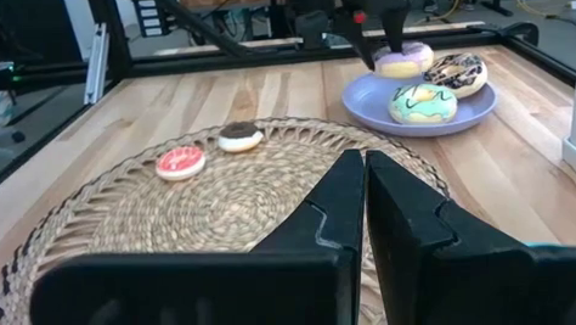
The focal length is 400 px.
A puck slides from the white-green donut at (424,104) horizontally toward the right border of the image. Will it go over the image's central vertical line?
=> no
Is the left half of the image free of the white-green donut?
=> yes
